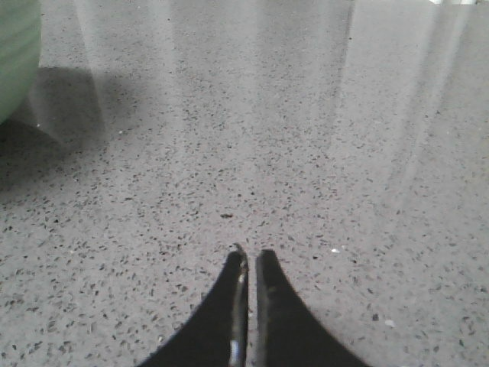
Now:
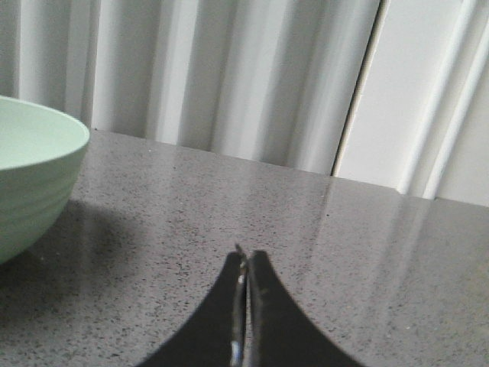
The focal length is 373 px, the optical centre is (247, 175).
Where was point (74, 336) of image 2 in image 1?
[83, 188]
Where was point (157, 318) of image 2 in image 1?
[169, 161]
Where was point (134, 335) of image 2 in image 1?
[147, 179]
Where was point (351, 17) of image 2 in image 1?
out of view
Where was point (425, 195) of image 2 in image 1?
[463, 2]
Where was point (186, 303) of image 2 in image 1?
[198, 144]
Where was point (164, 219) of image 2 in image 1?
[164, 70]
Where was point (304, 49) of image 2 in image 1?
out of view
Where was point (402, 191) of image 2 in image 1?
[436, 1]
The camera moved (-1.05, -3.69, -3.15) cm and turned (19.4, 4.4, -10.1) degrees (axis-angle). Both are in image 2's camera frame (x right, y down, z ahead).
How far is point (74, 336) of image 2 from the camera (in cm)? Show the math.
Same point in image 1: (83, 188)
Lens distortion: small
Corrected for the turn = (83, 188) rotated by (-19.4, -4.4, 10.1) degrees = (25, 288)
Parallax in x = 25 - 74 = -49 px
Pixels from centre = 25 - 247 = -222 px
Depth = (focal length × move right - pixels from centre × move ahead) / parallax = (373 × (-1.05) - (-222) × (-3.15)) / (-49) = (-391.65 - 699.3) / (-49) = -1090.95 / (-49) = 22.3 cm
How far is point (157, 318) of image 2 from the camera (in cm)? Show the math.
Same point in image 1: (169, 161)
Lens distortion: small
Corrected for the turn = (169, 161) rotated by (-19.4, -4.4, 10.1) degrees = (127, 274)
Parallax in y = 274 - 318 = -44 px
Pixels from centre = 274 - 175 = 99 px
Depth = (focal length × move down - pixels from centre × move ahead) / parallax = (373 × (-3.69) - 99 × (-3.15)) / (-44) = (-1376.37 - (-311.85)) / (-44) = -1064.52 / (-44) = 24.2 cm
